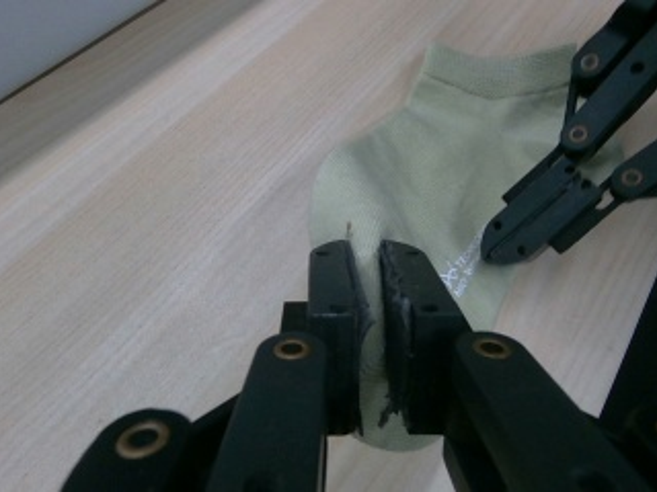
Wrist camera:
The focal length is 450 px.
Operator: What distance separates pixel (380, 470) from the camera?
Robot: 5.4 in
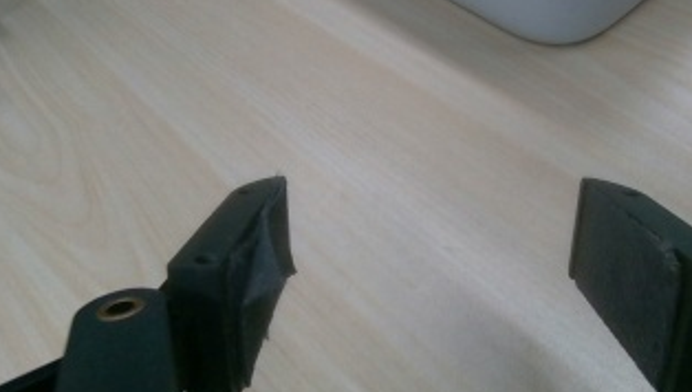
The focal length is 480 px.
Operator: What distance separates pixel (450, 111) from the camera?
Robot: 7.3 in
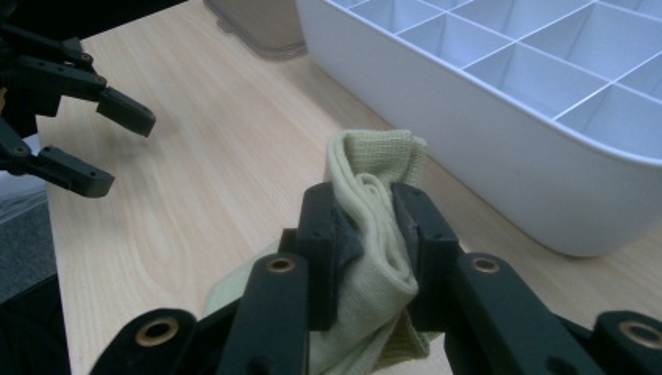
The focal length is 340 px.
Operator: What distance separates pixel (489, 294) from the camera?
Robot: 2.4 in
